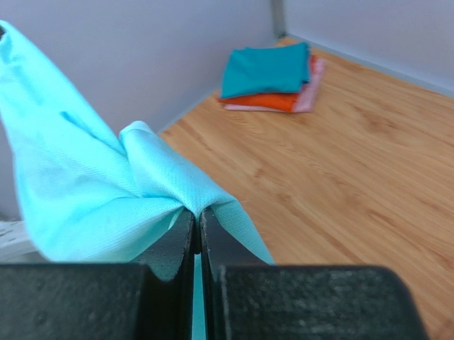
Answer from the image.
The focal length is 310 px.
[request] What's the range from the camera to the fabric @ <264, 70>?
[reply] 78 centimetres
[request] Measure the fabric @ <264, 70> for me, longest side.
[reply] 21 centimetres
